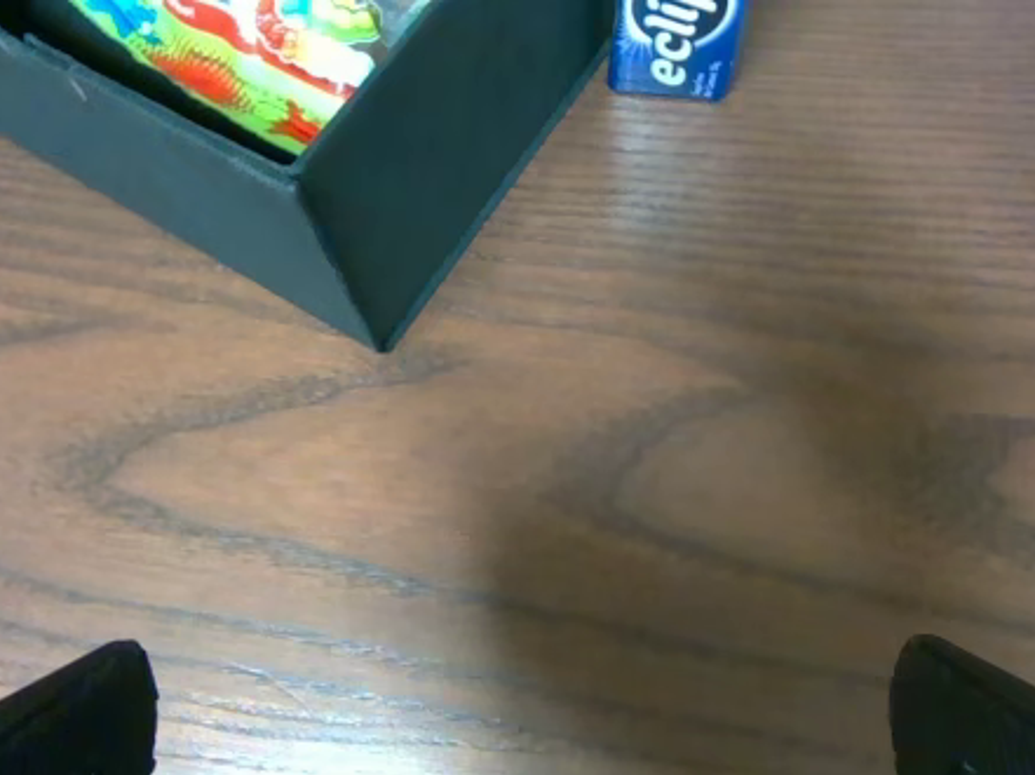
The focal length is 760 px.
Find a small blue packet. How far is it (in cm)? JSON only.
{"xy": [667, 57], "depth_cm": 22.9}
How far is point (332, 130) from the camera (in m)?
0.151
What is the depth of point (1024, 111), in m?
0.233
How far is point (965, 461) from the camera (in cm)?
19.7
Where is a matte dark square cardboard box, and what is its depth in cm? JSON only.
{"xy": [348, 224], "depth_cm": 17.2}
